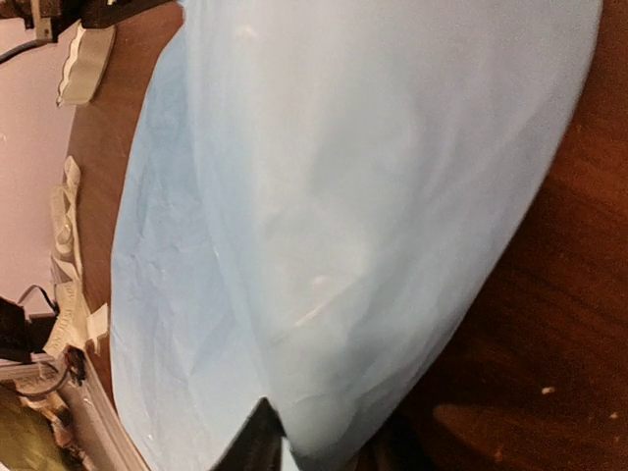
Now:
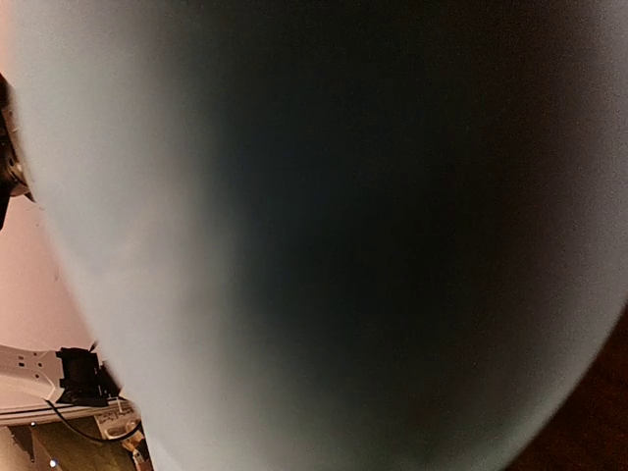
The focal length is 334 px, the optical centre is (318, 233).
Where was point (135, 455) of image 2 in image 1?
[54, 422]
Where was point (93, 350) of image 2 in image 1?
[21, 303]
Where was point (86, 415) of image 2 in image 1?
[5, 378]
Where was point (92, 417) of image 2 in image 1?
[11, 381]
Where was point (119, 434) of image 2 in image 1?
[38, 401]
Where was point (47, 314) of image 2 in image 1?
out of view
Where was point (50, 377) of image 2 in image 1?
out of view
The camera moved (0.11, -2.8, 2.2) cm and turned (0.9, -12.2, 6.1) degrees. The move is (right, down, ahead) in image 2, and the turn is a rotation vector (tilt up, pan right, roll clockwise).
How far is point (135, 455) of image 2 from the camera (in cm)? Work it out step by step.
Match in image 1: (54, 422)
Lens distortion: too large to triangulate
Depth ~ 54.3 cm
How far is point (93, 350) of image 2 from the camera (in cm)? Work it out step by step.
Match in image 1: (21, 303)
Lens distortion: too large to triangulate
Depth ~ 43.2 cm
